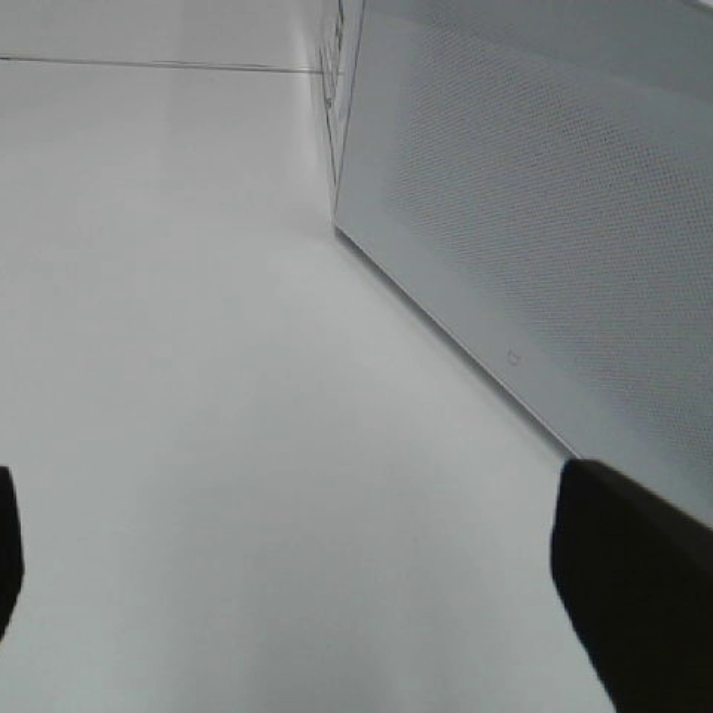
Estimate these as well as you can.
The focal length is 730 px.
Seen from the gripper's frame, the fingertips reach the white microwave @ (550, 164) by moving 13 cm to the right, 2 cm up and 26 cm forward.
